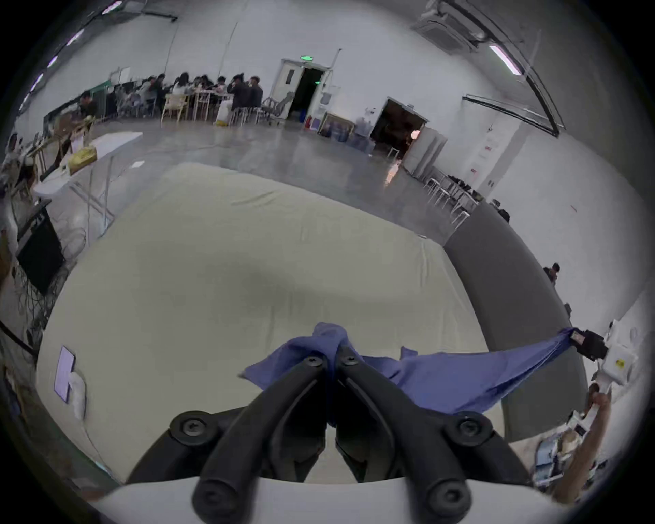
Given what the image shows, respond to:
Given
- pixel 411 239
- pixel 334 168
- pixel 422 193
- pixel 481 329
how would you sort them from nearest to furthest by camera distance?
pixel 481 329, pixel 411 239, pixel 334 168, pixel 422 193

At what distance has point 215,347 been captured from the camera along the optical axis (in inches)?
16.43

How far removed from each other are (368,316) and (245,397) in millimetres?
478

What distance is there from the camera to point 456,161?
5.861 m

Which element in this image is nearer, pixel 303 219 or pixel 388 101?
pixel 303 219

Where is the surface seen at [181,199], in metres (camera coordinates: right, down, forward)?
(-0.668, -0.288, 0.696)

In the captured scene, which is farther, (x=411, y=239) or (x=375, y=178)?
(x=375, y=178)

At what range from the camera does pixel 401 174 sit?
5.185 m

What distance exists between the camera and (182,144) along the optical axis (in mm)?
2046

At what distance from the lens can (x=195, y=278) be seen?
512 millimetres

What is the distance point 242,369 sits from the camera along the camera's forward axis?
41.0 cm

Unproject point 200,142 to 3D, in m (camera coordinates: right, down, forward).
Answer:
(-1.991, -1.880, 2.239)

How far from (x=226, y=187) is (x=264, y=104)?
16.205 feet

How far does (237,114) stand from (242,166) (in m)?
2.544

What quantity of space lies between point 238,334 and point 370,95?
22.681 ft

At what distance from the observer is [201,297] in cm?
48.6

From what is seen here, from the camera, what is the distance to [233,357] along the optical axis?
1.382ft

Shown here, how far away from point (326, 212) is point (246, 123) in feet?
14.708

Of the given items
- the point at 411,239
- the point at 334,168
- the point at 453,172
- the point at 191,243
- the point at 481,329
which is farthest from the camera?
the point at 453,172

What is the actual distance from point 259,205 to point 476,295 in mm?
1347

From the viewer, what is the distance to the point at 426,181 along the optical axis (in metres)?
5.591

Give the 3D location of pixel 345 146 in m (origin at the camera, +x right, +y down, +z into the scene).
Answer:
(0.508, -3.354, 4.964)

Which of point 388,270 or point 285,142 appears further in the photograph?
point 285,142
